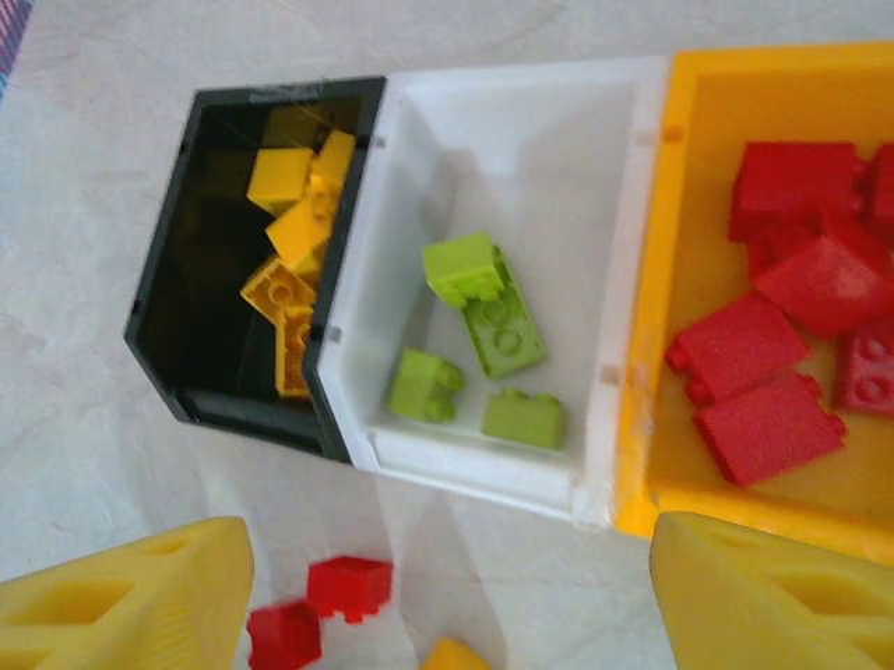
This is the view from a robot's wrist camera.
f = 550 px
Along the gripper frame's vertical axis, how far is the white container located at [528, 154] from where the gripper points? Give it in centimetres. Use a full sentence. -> In gripper coordinates, the vertical correction needed to align with the white container located at [528, 154] is 3.3 cm up.
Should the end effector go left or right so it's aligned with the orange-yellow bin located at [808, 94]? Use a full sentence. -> With respect to the fingers, the orange-yellow bin located at [808, 94] is located on the right.
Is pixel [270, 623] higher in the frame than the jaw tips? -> No.
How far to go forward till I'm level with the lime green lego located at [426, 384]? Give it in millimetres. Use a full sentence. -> The approach-axis offset between the TCP and the lime green lego located at [426, 384] is 154 mm.
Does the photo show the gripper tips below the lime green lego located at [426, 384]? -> Yes.
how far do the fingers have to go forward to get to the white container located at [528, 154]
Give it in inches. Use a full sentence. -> To be level with the white container located at [528, 154], the gripper must still advance 8.7 in.
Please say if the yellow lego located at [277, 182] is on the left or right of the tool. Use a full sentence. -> Horizontally, the yellow lego located at [277, 182] is offset from the gripper to the left.
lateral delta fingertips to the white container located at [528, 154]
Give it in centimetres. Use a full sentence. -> Taken left-right from the claw, the white container located at [528, 154] is located 4.2 cm to the right.
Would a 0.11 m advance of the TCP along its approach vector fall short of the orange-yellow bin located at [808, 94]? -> Yes.
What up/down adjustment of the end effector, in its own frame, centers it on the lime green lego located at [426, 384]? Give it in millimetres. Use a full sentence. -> The gripper's vertical error to the lime green lego located at [426, 384], expressed in its own frame, is 62 mm down.
